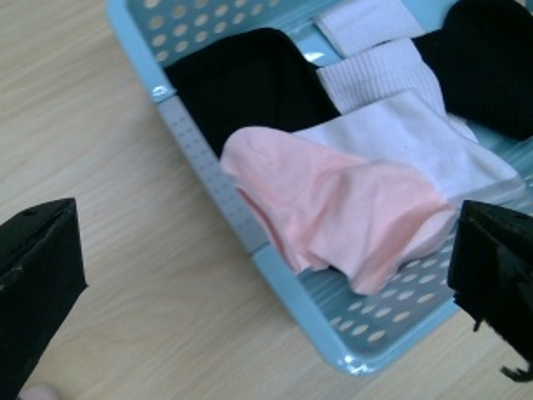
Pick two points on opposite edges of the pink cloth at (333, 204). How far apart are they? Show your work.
True size ≈ 7.4 cm
Edge pixels: (316, 269), (347, 154)
Apparent size = √((347 - 316)² + (269 - 154)²) = 119 px
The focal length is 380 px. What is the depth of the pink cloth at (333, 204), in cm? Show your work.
Distance = focal length × true size / apparent size = 380 × 7.4 / 119 = 23.6 cm
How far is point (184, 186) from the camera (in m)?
0.248
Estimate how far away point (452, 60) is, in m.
0.262
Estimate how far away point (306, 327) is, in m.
0.153
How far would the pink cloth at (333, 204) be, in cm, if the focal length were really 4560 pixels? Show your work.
Distance = focal length × true size / apparent size = 4560 × 7.4 / 119 = 283.6 cm
